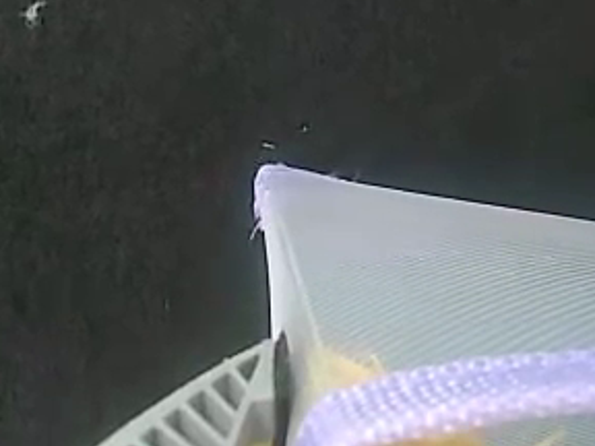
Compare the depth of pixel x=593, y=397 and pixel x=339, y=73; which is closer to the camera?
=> Pixel x=593, y=397
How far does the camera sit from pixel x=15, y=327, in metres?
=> 0.305 m
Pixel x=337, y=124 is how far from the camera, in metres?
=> 0.322 m
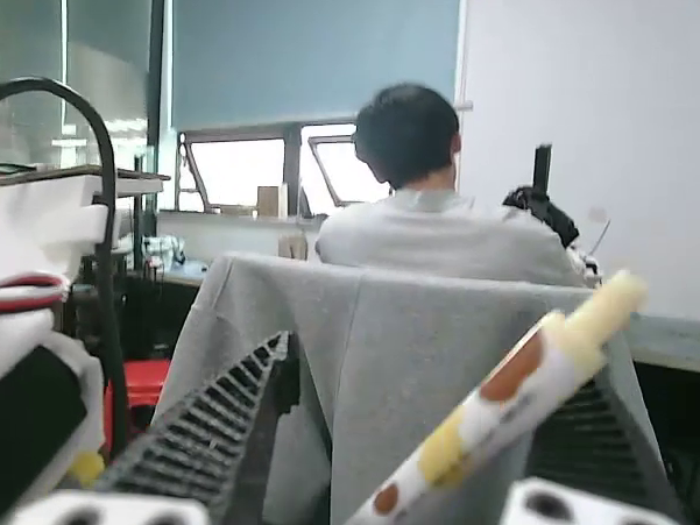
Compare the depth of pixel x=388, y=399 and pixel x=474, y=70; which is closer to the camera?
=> Pixel x=388, y=399
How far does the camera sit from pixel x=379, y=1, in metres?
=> 1.976 m
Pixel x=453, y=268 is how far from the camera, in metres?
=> 0.683 m
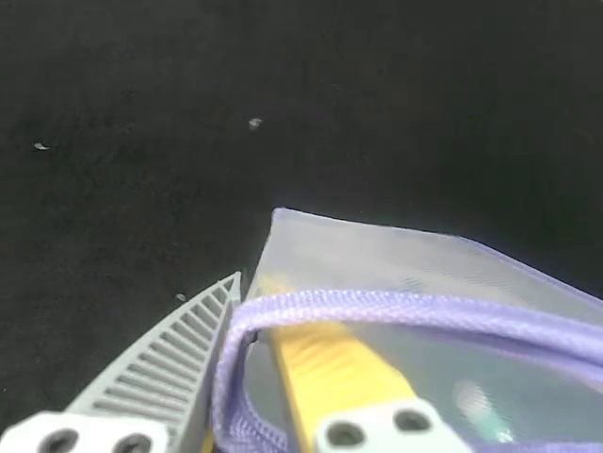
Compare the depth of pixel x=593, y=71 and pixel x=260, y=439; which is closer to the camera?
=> Pixel x=260, y=439
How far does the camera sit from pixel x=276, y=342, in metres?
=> 0.102 m
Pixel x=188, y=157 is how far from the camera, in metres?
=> 0.279 m
